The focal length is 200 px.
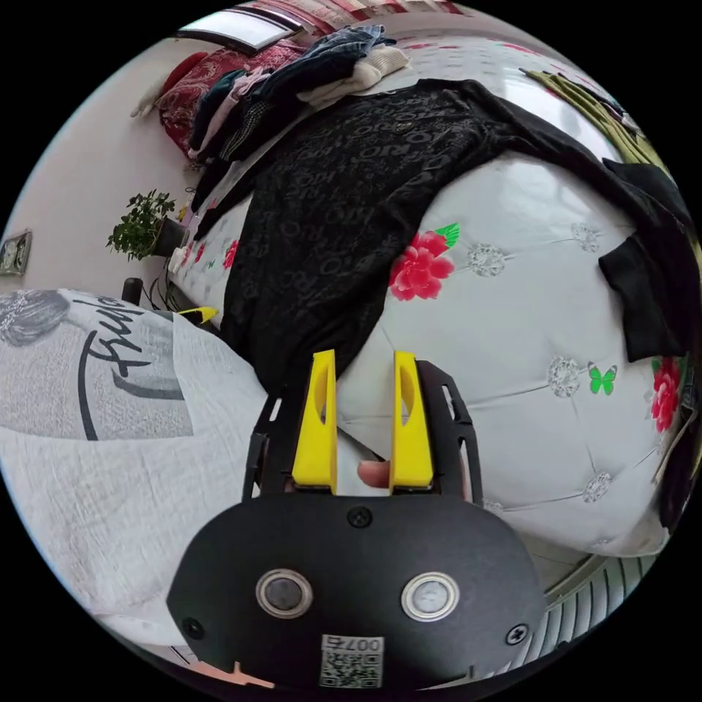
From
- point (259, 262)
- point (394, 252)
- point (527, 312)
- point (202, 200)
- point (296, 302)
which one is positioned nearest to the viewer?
point (527, 312)

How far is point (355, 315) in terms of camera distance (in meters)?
0.20

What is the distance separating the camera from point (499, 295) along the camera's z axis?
0.439ft

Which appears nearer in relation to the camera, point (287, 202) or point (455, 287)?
point (455, 287)

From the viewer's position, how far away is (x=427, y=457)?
63 millimetres

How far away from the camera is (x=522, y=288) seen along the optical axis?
12.3 centimetres

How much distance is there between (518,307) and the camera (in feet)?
0.41

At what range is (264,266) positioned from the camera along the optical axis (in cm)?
28.4

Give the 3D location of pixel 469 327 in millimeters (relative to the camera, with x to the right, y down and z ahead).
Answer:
(94, -24, 146)

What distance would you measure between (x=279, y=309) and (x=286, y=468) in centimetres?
22.4

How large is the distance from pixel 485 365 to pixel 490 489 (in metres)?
0.10

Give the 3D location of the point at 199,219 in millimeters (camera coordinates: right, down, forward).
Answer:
(-657, -602, 625)

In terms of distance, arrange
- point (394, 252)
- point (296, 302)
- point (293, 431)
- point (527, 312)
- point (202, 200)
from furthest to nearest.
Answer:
point (202, 200)
point (296, 302)
point (394, 252)
point (527, 312)
point (293, 431)

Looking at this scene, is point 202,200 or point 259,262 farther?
point 202,200

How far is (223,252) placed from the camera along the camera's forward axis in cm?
40.9

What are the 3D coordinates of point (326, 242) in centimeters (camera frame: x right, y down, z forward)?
(-2.9, -13.8, 22.2)

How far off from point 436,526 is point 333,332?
0.19 m

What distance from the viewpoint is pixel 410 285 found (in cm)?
17.4

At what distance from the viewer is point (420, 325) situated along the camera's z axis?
16.8 cm

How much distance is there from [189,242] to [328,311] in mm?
951

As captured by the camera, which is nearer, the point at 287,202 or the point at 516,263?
the point at 516,263

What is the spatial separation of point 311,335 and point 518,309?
0.655 ft

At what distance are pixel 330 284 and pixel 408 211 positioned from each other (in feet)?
0.36
